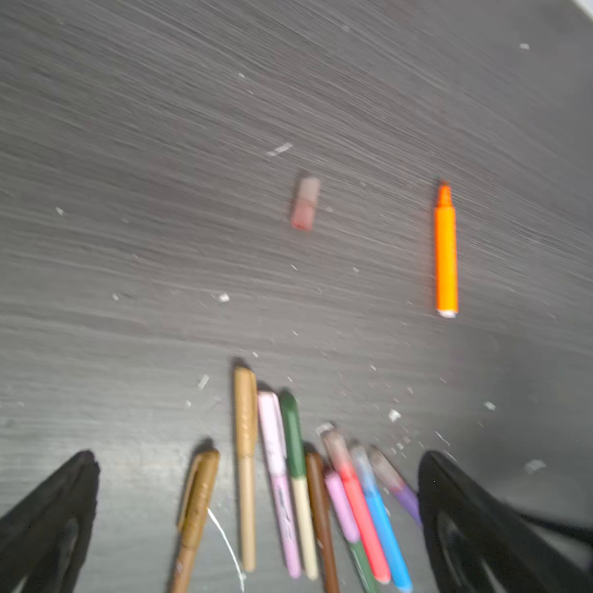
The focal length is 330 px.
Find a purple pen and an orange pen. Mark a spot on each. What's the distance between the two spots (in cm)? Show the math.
Purple pen: at (385, 472), depth ≈ 29.3 cm
Orange pen: at (444, 215), depth ≈ 31.9 cm
Gap across the image ≈ 22.8 cm
Depth gap = 31.9 − 29.3 = 2.6 cm
Distance = √(gap across the image² + depth gap²) = √(22.8² + 2.6²) = 22.9 cm
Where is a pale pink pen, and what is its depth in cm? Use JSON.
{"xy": [270, 412], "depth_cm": 24.2}
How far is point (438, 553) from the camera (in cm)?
8.5
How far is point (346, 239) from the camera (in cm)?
28.5
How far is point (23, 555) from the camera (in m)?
0.067
